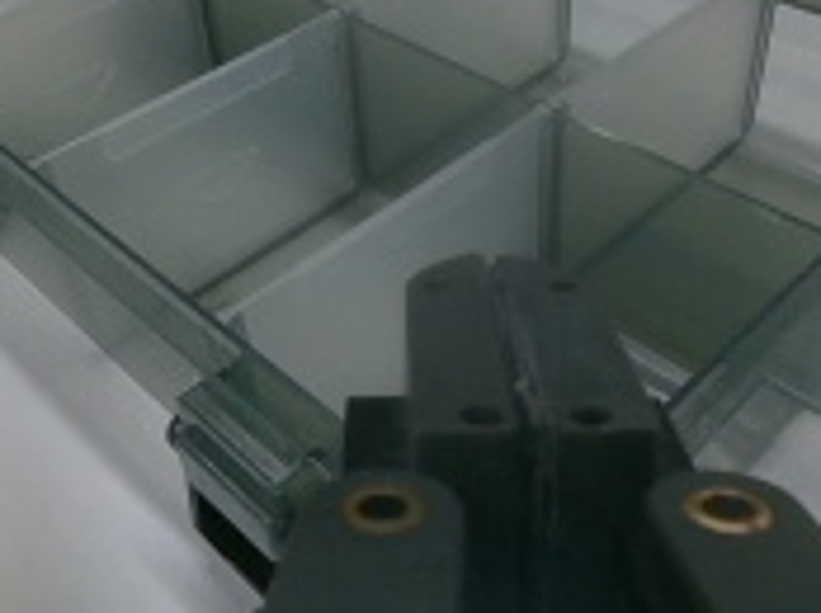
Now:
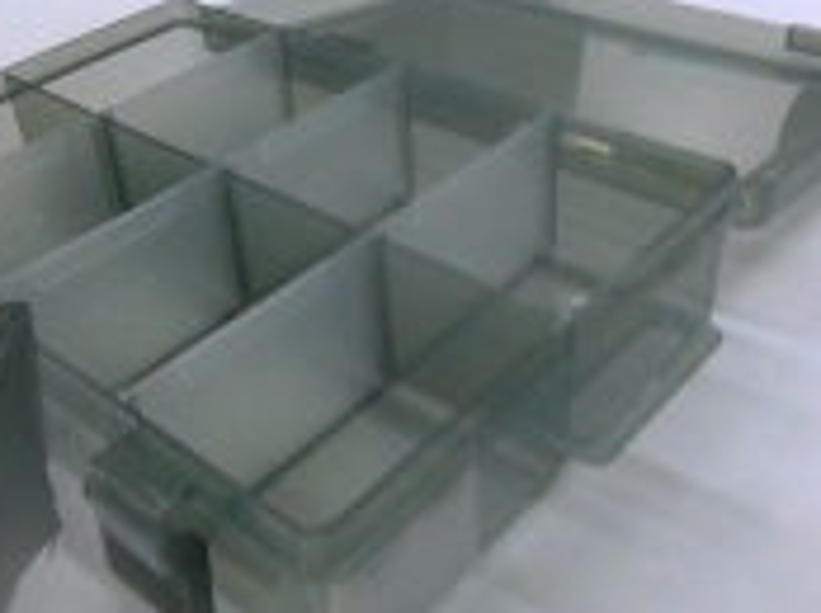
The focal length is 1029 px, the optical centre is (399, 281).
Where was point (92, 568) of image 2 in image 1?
[174, 523]
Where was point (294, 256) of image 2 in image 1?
[426, 124]
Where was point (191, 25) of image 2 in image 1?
out of view
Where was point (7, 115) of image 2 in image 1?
out of view
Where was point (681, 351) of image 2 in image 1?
out of view
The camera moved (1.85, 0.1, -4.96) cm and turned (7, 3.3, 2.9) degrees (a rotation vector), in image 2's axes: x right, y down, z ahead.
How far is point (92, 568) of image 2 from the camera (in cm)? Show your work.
In image 1: (174, 523)
Lens distortion: small
With the camera's turn undone = (174, 523) rotated by (-7, -3.3, -2.9) degrees = (118, 678)
Parallax in y = 678 − 568 = 110 px
Pixels from centre = 678 − 281 = 397 px
Depth = (focal length × move down − pixels from centre × move ahead) ÷ parallax = (1029 × 0.1 − 397 × (-4.96)) ÷ 110 = (102.9 − (-1969.12)) ÷ 110 = 2072.02 ÷ 110 = 18.8 cm
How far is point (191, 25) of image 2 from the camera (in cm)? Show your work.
In image 1: out of view, so can't triangulate
Depth ≈ 32.3 cm
